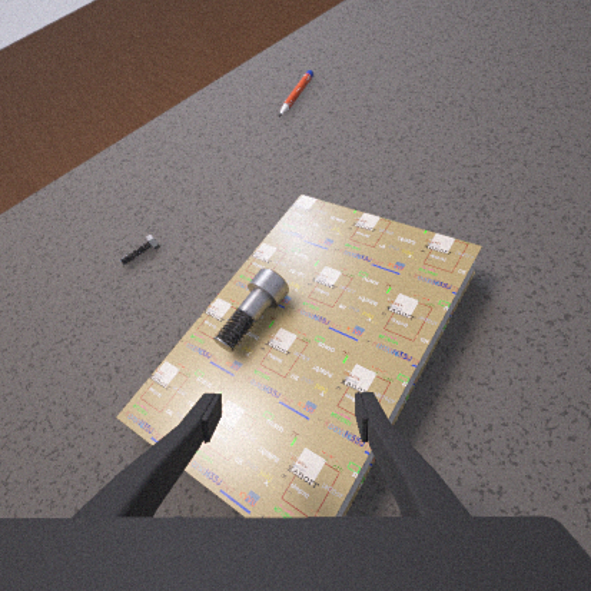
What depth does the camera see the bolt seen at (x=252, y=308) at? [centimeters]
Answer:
25.5
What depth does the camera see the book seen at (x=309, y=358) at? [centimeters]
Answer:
24.5
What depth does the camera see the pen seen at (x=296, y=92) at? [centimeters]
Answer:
47.7
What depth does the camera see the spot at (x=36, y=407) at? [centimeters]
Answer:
30.5
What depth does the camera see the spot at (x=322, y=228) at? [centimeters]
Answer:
31.0
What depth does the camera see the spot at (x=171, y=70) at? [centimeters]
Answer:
255.5
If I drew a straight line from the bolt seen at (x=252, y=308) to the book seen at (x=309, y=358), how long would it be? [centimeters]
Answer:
4.9
